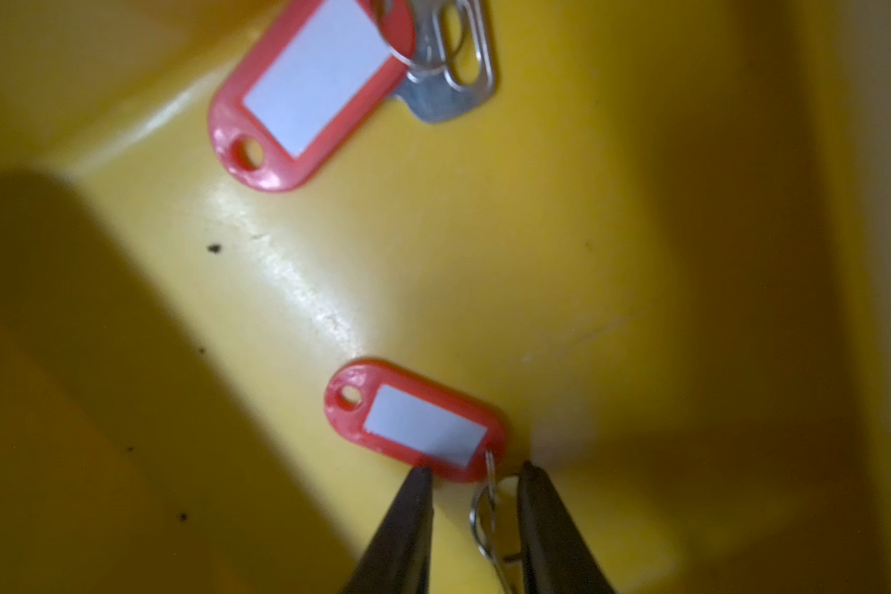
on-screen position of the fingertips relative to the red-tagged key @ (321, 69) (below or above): Below
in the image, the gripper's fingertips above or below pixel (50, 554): Above
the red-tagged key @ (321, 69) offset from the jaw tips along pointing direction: 0.018 m
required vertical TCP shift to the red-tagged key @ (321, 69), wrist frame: Up 0.091 m
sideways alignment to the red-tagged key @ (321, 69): Left 0.031 m
